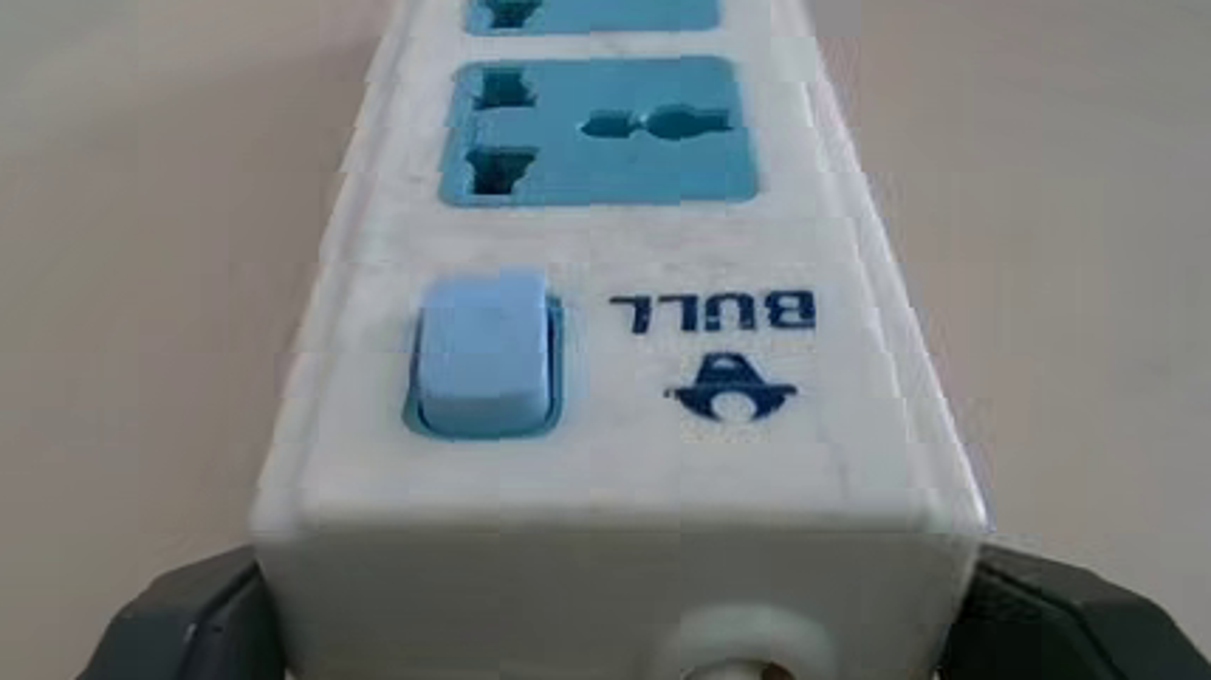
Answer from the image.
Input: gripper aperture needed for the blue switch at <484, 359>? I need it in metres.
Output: ~0.011 metres
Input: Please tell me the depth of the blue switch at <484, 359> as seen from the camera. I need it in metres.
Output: ~0.088 metres
